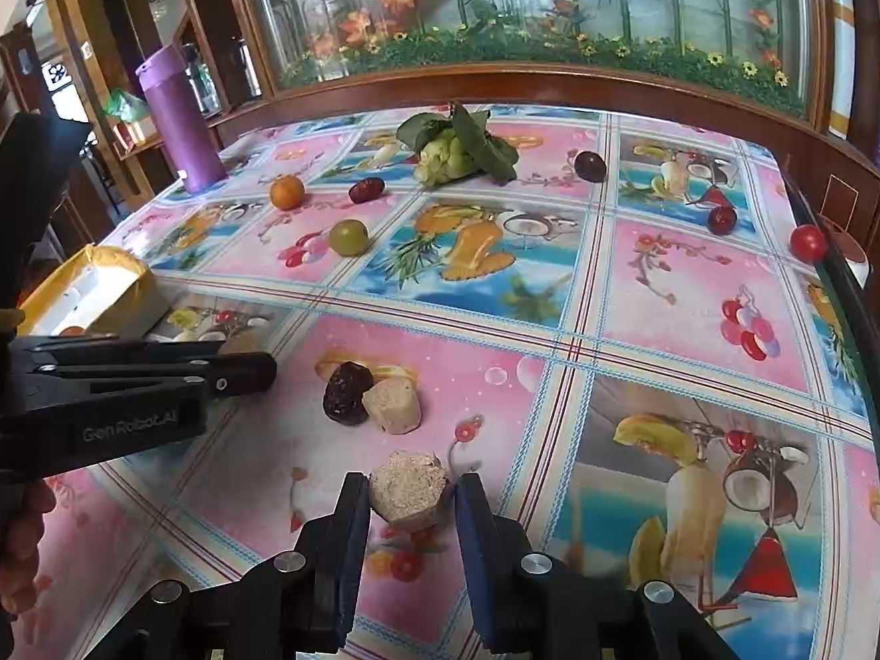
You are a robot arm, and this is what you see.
Set the gripper width for the smaller beige chunk at (390, 404): how wide is it?
=> 2.0 centimetres
Checking: how far is the green fruit at (349, 238) from the smaller beige chunk at (390, 404)?
=> 13.7 centimetres
Depth reading at the green fruit at (349, 238)?
=> 25.0 centimetres
